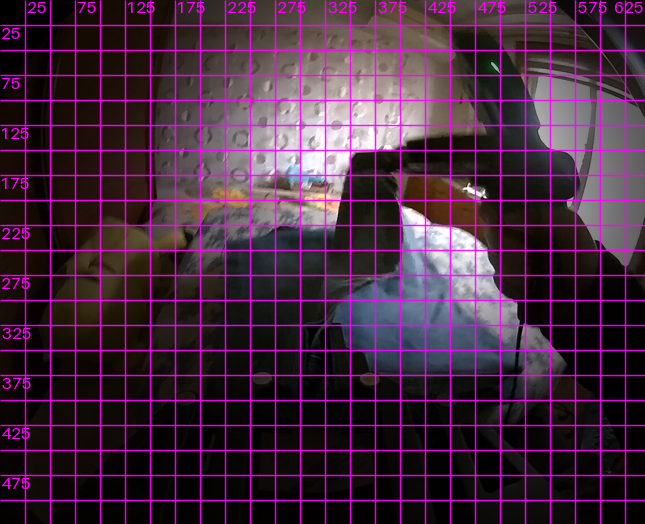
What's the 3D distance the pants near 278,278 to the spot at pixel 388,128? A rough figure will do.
~2.2 meters
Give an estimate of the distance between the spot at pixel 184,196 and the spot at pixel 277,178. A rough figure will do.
Around 1.1 meters, point to point.
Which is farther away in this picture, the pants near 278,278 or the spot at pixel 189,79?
The spot at pixel 189,79, by depth.
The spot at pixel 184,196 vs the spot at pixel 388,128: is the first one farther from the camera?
No
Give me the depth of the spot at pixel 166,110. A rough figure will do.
1.4 meters, roughly.
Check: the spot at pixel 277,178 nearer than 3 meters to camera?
Yes
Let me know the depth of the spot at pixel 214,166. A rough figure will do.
That's 1.8 meters.
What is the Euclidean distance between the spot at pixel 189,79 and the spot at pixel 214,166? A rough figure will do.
It comes to 0.8 meters.
